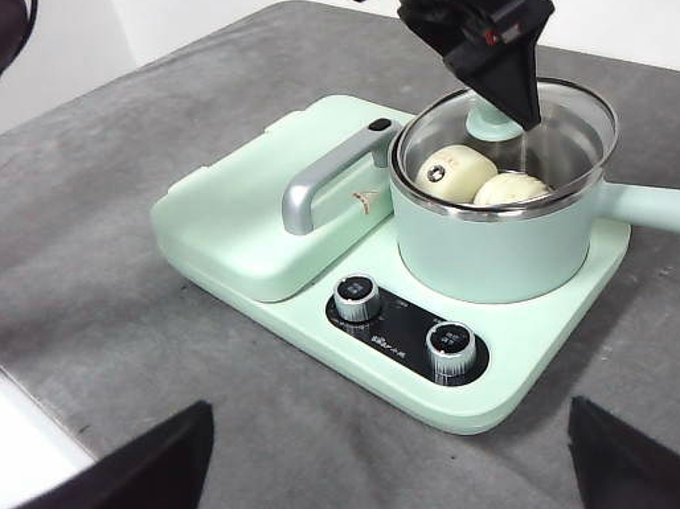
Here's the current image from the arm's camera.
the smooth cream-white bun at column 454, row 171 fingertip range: 34.5 cm
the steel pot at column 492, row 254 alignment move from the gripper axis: right 7.0 cm / down 6.1 cm
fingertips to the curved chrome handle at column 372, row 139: 39.6 cm
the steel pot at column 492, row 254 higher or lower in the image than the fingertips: higher
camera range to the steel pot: 40.6 cm
